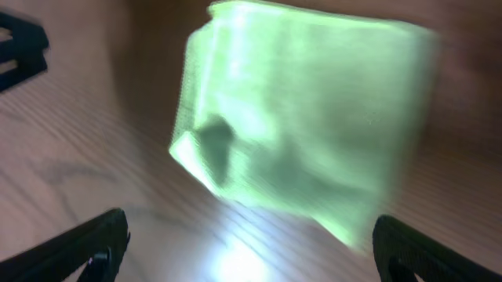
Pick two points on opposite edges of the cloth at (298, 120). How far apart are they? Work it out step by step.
Physical span ≈ 18.6 cm
Opposite edges: (180, 101), (413, 140)
Span in the image = √((413 − 180)² + (140 − 101)²) = 236 px
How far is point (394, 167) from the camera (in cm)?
17.7
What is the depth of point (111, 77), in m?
0.253
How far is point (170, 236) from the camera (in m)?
0.226
